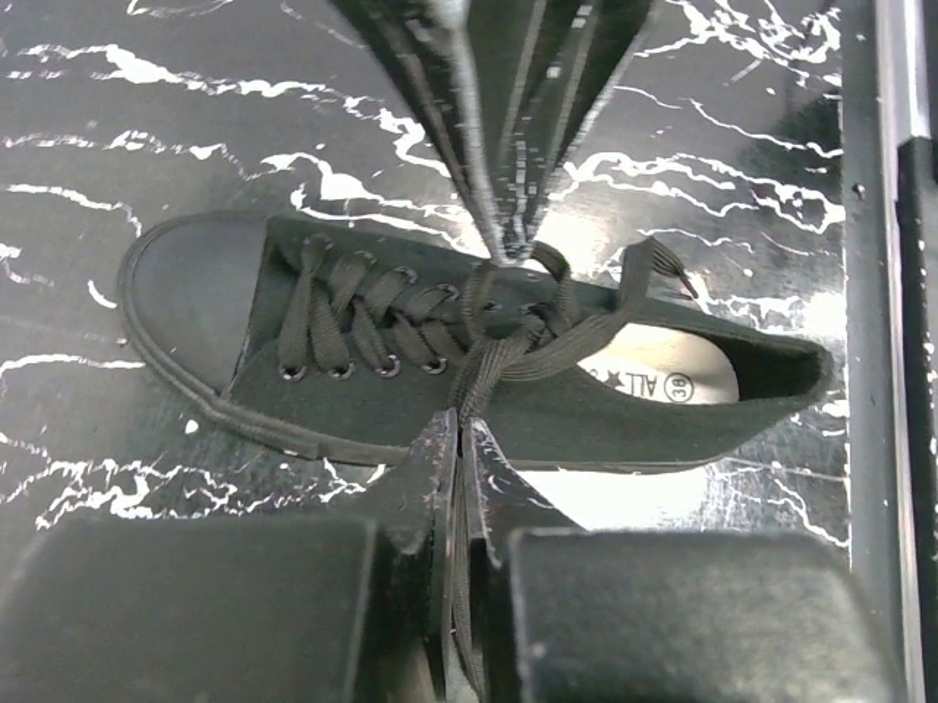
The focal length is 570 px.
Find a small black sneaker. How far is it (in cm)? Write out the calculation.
Pixel: (317, 337)
Endpoints: (126, 327), (830, 371)
Size in pixels = sqrt((830 - 126)^2 + (371 - 327)^2) = 705 px
True size ≈ 23.9 cm
Distance = focal length * true size / size in pixels = 570 * 23.9 / 705 = 19.3 cm
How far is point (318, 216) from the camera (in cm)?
25.5
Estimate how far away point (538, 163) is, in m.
0.155
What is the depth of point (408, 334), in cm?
19.1
